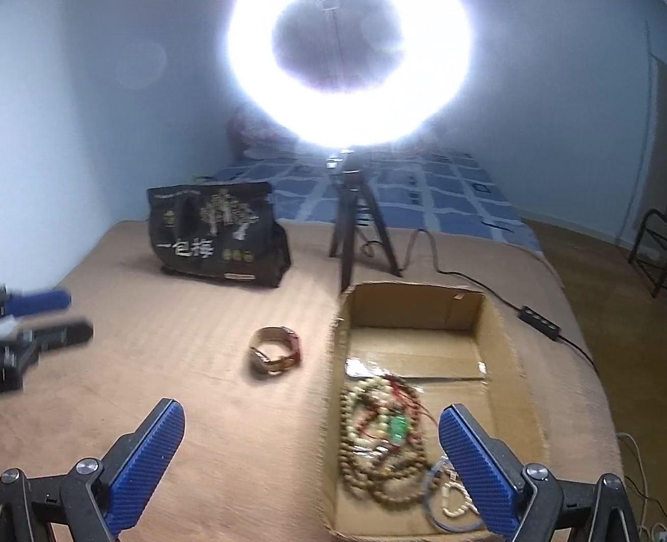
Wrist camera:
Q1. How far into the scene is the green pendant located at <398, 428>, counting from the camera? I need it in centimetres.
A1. 24.9cm

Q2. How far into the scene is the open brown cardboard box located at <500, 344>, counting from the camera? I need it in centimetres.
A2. 28.8cm

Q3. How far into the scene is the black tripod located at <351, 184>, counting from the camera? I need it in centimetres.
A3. 39.1cm

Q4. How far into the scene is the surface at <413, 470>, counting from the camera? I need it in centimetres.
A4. 21.2cm

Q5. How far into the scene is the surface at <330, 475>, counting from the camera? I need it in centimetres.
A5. 19.3cm

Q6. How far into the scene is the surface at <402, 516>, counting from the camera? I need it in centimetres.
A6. 18.8cm

